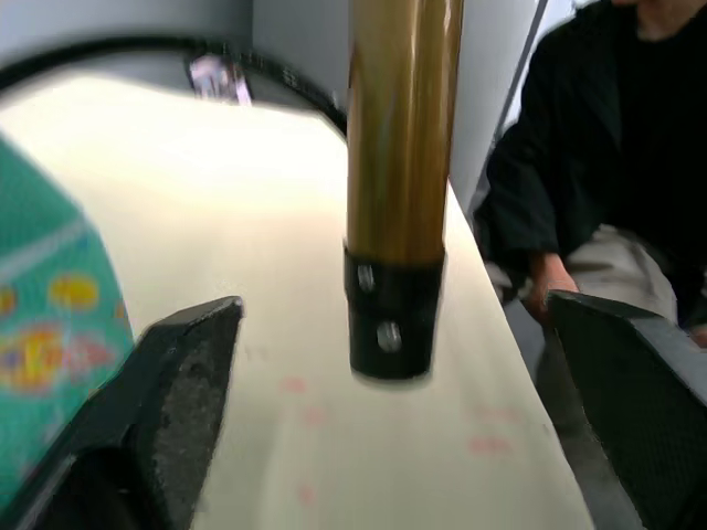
> Quick one: depth of the surface at (405, 466)? No need to be exact. Don't use digits.
eighteen centimetres
> What's the z-distance of the surface at (386, 347) from the camera? No need to be exact. Don't use digits.
ten centimetres
> So how much further back is the surface at (307, 390) than the surface at (390, 266), then? No need to be exact. Don't use digits.
twelve centimetres
> When you look at this photo, can you tell me which of the two, the surface at (371, 99) or the surface at (438, 463), is positioned farther away from the camera that took it?
the surface at (438, 463)
> How far does the surface at (386, 347) sit from the surface at (405, 466)? No need to be exact. Don't use digits.
eleven centimetres
> Can you tell how far the surface at (637, 352) is from the camera? No need to be exact. Don't use digits.
seven centimetres
> I'd like to know the distance between the surface at (371, 99) and the surface at (307, 390). No need to be exact. Don't use digits.
sixteen centimetres
